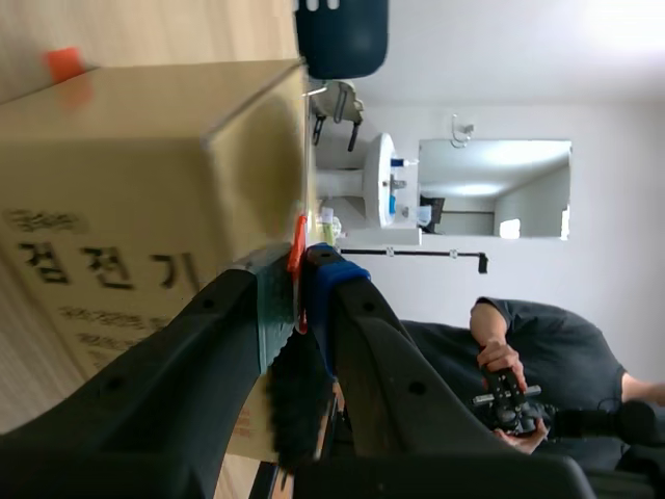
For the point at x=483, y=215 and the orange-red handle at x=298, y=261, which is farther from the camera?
The point at x=483, y=215 is the farther one.
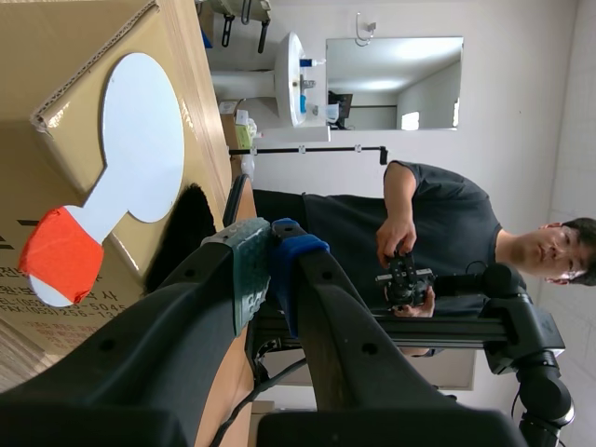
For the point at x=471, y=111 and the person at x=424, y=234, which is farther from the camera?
The point at x=471, y=111 is the farther one.
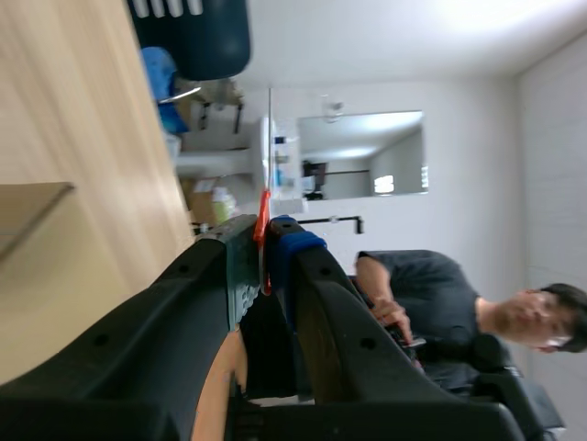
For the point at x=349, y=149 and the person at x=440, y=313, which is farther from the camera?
The point at x=349, y=149 is the farther one.
